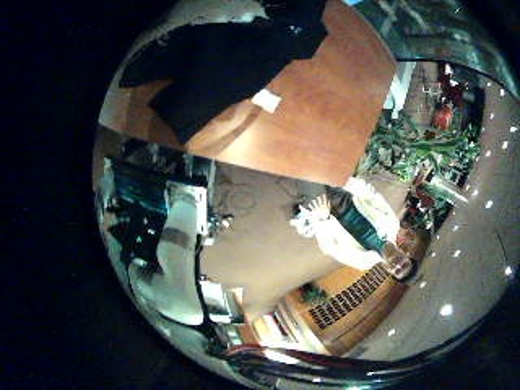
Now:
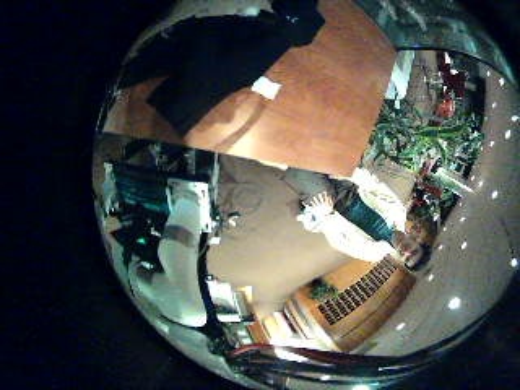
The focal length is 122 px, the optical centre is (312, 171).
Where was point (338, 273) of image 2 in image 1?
[330, 279]
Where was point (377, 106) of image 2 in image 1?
[374, 119]
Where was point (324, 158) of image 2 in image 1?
[319, 169]
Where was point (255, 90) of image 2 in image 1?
[256, 102]
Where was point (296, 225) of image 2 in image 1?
[289, 229]
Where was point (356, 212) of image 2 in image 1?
[349, 219]
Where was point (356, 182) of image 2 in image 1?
[350, 191]
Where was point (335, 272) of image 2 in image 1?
[327, 277]
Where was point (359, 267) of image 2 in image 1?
[351, 273]
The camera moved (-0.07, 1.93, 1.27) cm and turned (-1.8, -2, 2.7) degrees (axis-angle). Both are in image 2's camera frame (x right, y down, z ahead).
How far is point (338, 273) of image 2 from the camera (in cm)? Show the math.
Same point in image 1: (330, 279)
Lens distortion: too large to triangulate
Estimated depth ≈ 346.5 cm
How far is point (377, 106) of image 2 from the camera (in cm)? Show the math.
Same point in image 1: (374, 119)
Lens distortion: too large to triangulate
Estimated depth ≈ 38.7 cm
